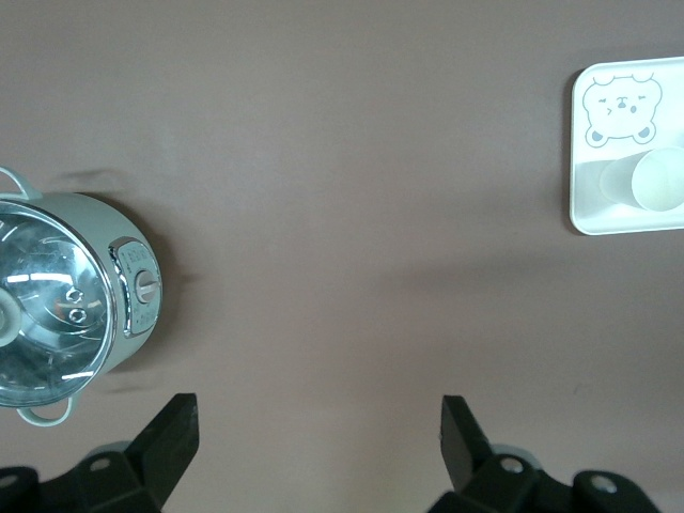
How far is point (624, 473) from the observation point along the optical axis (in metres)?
0.64

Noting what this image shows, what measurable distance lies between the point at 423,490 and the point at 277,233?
460 millimetres

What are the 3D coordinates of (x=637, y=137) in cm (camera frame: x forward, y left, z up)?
(55.0, -39.1, 16.6)

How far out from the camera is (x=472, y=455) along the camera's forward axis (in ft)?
0.38

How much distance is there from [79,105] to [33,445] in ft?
1.70

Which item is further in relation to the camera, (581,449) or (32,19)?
(581,449)

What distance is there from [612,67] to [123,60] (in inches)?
25.15

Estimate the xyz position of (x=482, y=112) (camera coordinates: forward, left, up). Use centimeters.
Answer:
(54.8, -18.2, 19.7)

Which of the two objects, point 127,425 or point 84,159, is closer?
point 84,159

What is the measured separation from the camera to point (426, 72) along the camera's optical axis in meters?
0.54

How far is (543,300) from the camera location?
1.944 ft

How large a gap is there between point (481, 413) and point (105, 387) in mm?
570

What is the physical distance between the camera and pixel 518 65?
53.8 cm

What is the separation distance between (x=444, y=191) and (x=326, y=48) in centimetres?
24.4

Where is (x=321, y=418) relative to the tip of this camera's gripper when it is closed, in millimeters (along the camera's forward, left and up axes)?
(463, 26, -176)

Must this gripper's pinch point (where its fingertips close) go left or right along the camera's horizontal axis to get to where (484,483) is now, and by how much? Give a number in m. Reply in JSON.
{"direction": "right", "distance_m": 0.043}

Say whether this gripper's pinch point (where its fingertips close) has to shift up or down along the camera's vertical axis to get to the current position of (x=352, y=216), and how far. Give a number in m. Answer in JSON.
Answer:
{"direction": "up", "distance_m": 0.124}

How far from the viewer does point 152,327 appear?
1.798 ft

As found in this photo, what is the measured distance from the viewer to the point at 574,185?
558 millimetres

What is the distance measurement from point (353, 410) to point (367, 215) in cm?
29.5

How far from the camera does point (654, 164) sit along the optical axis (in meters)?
0.48

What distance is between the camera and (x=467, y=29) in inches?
20.88

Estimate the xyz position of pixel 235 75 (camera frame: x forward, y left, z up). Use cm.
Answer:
(54.2, 14.4, 24.5)

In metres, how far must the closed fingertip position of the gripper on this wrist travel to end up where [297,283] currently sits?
0.43

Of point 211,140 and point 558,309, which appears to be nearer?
point 211,140
